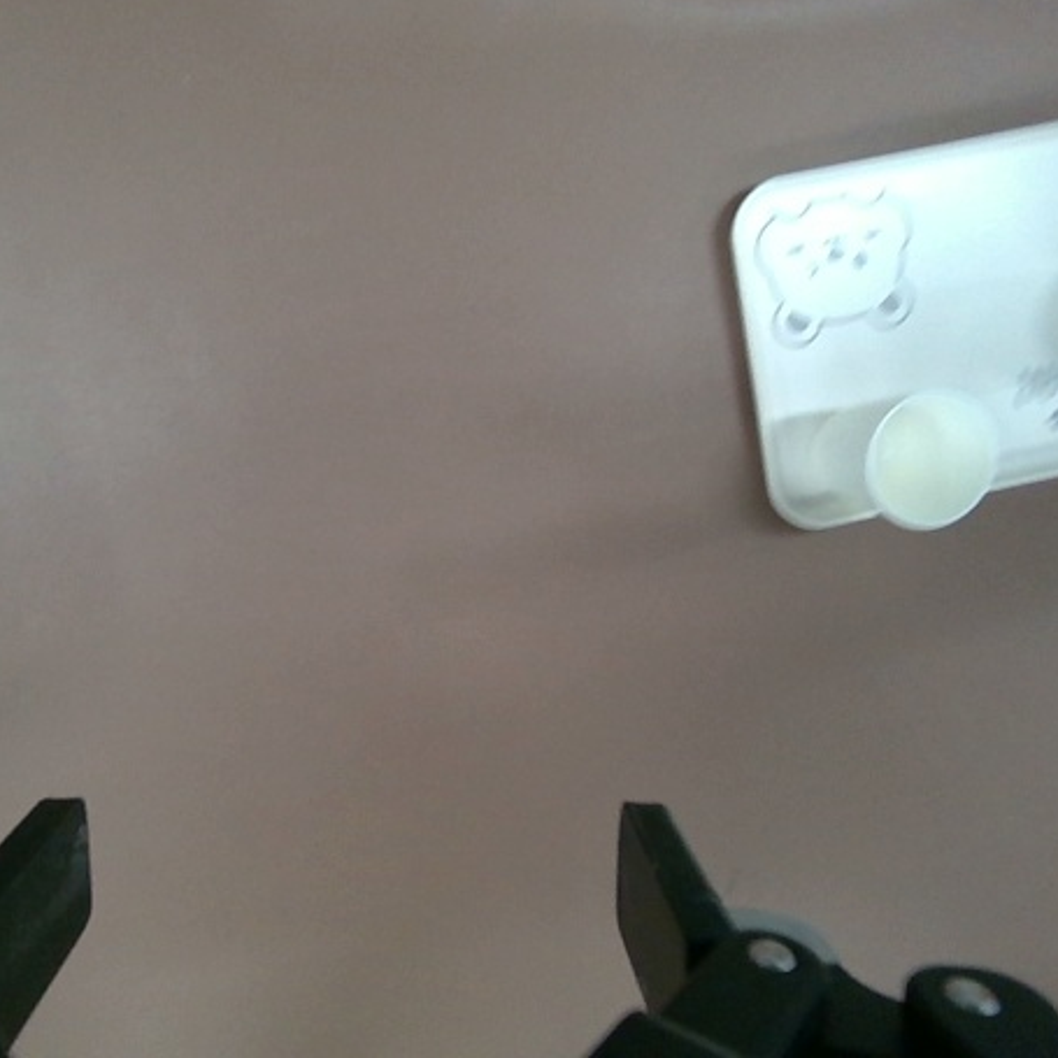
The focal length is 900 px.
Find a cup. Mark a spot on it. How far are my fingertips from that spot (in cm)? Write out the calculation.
Where the fingertips would meet: at (353, 850), depth ≈ 16.4 cm
Cup: at (928, 456), depth ≈ 50.5 cm
Ahead = object depth - fingertip depth = 50.5 - 16.4 = 34.1 cm
Right of the fingertips ≈ 30.3 cm
Down from the fingertips ≈ -9.2 cm
Total distance = √(ahead² + right² + down²) = √(34.1² + 30.3² + (-9.2)²) = 46.5 cm
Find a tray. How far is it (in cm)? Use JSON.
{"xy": [984, 242], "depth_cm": 57.6}
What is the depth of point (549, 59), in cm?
54.5
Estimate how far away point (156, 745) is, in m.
0.577
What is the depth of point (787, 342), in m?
0.574
